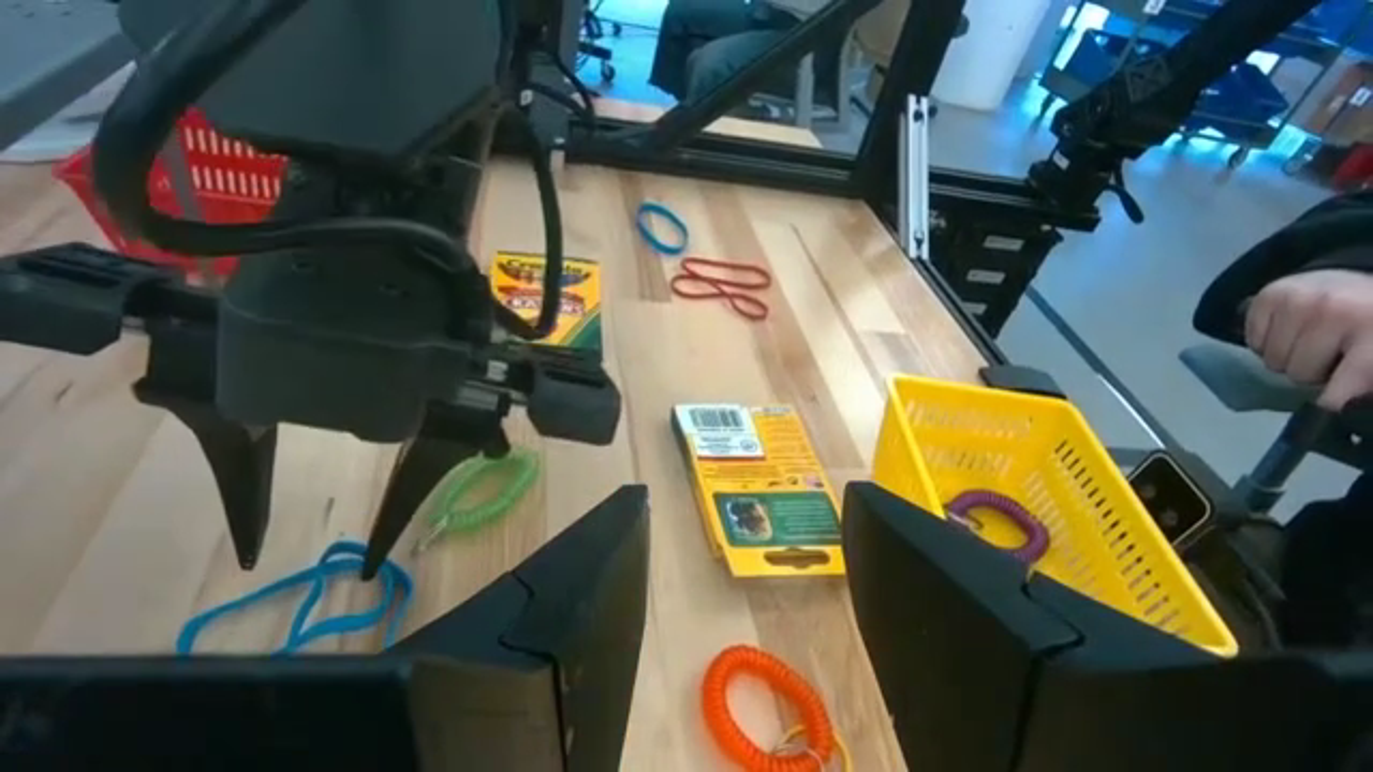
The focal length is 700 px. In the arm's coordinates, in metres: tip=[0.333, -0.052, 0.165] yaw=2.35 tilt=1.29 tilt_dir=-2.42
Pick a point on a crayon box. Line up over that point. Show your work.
Crayon box: pixel (756, 487)
Going straight down, the gripper lands: below the image
Gap right in the image ≈ 0.051 m
Gap up in the image ≈ 0.174 m
Image right, in the arm's axes = (cos(yaw), sin(yaw)) = (cos(2.35), sin(2.35)) = (-0.703, 0.711)
Image up, in the arm's axes = (-sin(yaw), cos(yaw)) = (-0.711, -0.703)
Move = gap right × image right + gap up × image up = 0.051 × (-0.703, 0.711) + 0.174 × (-0.711, -0.703) = (-0.160, -0.086) m
Goal = tip + move = (0.333, -0.052) + (-0.160, -0.086) = (0.173, -0.138) m
Distance to move = √((-0.160)² + (-0.086)²) = 0.182 m
Lined up to begin with (within 0.02 m)? 0.182 ≥ 0.02, so no
